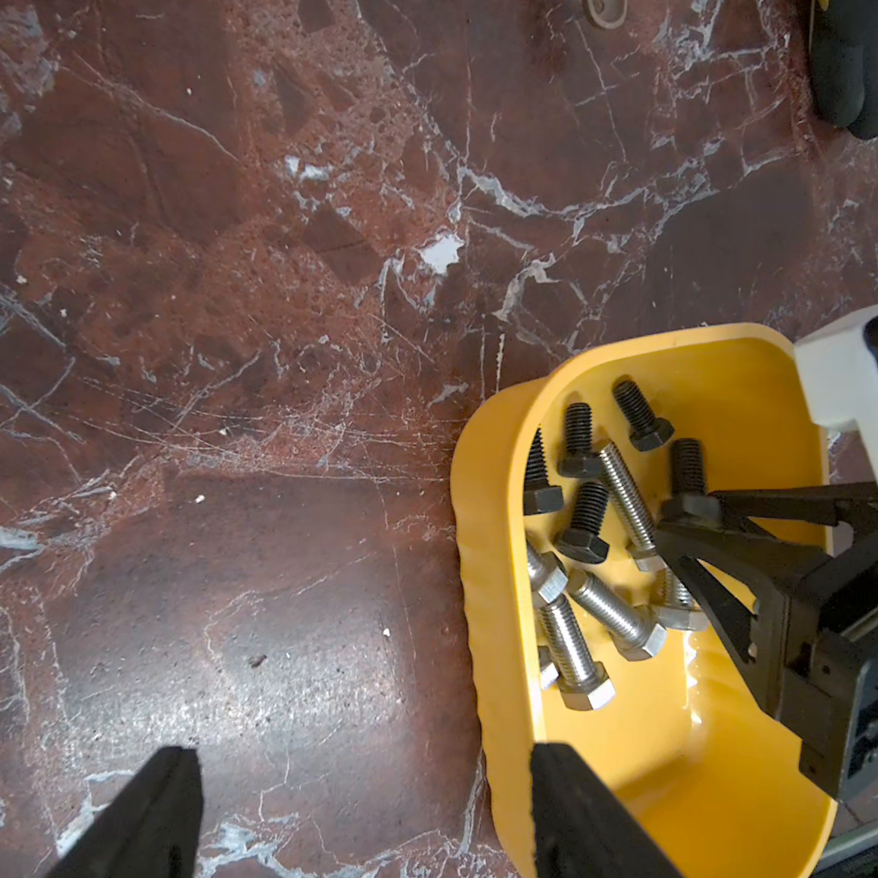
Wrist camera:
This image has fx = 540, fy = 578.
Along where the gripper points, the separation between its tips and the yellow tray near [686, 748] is 14 cm.
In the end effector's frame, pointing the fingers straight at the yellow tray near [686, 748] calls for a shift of 18 cm right and 18 cm down.
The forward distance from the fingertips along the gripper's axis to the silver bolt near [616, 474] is 17 cm.
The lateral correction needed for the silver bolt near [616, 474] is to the right.
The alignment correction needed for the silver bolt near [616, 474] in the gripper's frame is 12 cm right and 3 cm down.
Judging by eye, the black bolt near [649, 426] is 27 cm from the camera.
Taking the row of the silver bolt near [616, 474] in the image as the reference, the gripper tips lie below it.
